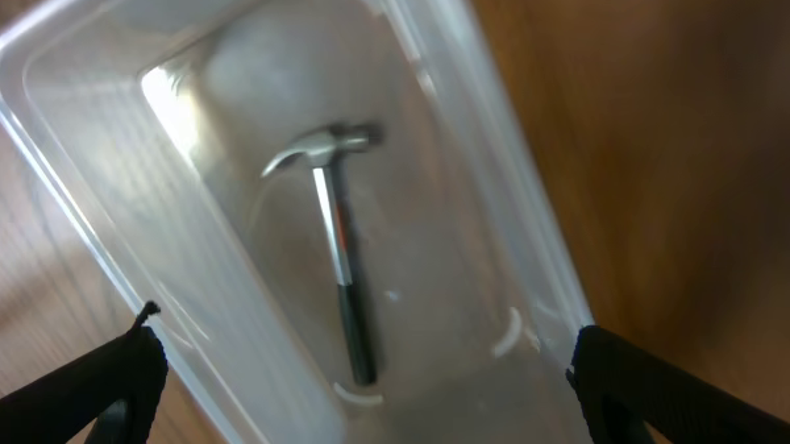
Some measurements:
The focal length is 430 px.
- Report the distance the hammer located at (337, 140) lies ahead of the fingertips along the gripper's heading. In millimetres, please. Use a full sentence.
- To be level with the hammer located at (337, 140), the gripper must still advance 190 millimetres.
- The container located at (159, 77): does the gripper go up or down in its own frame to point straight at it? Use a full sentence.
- To aim directly at the container located at (159, 77), the end effector must shift, in its own frame, up.
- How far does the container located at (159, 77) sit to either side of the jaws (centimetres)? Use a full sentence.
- Laterally, the container located at (159, 77) lies away from the gripper tips by 12.7 centimetres to the left.
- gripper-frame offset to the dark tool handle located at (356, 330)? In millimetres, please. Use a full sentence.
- The hand-frame displacement from the fingertips to the dark tool handle located at (356, 330) is 7 millimetres to the left, 135 millimetres down and 167 millimetres forward.
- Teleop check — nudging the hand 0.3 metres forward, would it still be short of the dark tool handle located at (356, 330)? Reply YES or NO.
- NO
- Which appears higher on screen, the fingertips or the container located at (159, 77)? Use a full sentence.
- In the image, the container located at (159, 77) appears higher than the fingertips.
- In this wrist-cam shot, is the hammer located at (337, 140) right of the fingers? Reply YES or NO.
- NO
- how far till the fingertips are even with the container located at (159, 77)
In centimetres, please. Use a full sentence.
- In the gripper's forward direction, the gap from the tips to the container located at (159, 77) measures 19.7 centimetres.
